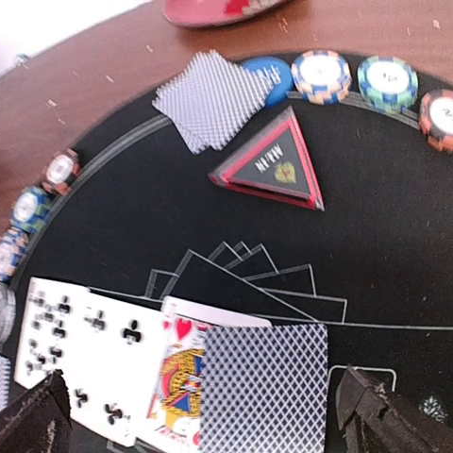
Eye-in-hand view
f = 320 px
What lateral and vertical jog brings the TCP onto the line toward the card @ 171,428 (centimetres)?
left: 1.8 centimeters, then down: 7.2 centimeters
Estimate the camera's range to the card @ 171,428. Use centimetres.
14.6 centimeters
